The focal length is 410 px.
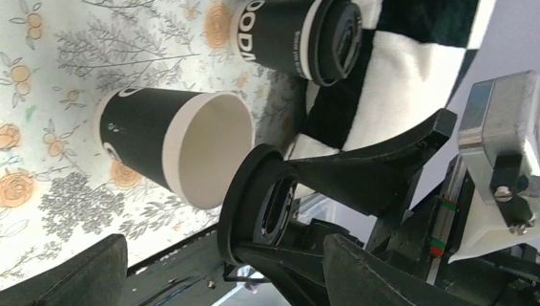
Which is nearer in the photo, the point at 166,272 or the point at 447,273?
the point at 447,273

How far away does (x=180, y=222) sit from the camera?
455mm

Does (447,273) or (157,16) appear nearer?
(447,273)

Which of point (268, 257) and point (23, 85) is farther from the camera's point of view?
point (23, 85)

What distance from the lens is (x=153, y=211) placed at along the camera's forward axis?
41.2cm

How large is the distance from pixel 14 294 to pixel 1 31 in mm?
232

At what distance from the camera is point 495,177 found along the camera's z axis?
160mm

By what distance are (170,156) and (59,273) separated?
0.570 feet

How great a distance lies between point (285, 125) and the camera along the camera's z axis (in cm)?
61.0

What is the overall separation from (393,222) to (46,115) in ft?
0.830

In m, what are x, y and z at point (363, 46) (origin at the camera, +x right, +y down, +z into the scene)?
(0.107, -0.124, 0.504)

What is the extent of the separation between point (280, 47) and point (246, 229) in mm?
218

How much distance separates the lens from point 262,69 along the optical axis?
0.524 m

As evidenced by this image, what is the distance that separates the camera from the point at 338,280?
0.420 feet

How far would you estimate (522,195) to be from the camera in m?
0.160

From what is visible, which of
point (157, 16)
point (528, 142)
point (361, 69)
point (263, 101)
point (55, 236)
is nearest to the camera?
point (528, 142)

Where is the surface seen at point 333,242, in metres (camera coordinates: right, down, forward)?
(0.021, 0.030, 0.136)

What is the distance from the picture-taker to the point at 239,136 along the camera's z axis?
32.9cm

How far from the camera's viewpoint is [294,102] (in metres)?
0.615

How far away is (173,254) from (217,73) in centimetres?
20.9

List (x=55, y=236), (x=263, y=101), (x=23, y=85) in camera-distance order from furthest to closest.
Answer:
(x=263, y=101)
(x=55, y=236)
(x=23, y=85)

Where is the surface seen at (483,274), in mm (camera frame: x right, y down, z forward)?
(106, 61, 210)

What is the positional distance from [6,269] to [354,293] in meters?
0.288
